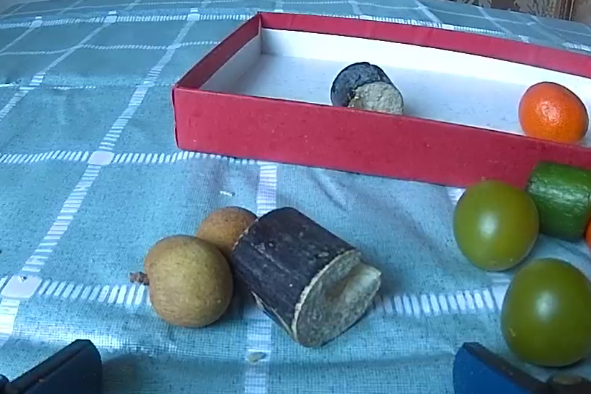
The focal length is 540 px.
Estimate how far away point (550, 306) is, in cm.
14.6
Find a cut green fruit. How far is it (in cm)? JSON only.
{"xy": [563, 192], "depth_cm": 20.7}
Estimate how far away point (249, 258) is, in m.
0.166
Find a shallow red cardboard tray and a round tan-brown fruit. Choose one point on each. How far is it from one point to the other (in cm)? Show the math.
Shallow red cardboard tray: pixel (256, 98), depth ≈ 24.6 cm
Round tan-brown fruit: pixel (187, 272), depth ≈ 16.1 cm
Difference across the image ≈ 7.4 cm
Depth difference = 24.6 - 16.1 = 8.5 cm
Straight-line distance = √(difference across the image² + depth difference²) = √(7.4² + 8.5²) = 11.3 cm
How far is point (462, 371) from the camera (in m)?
0.131
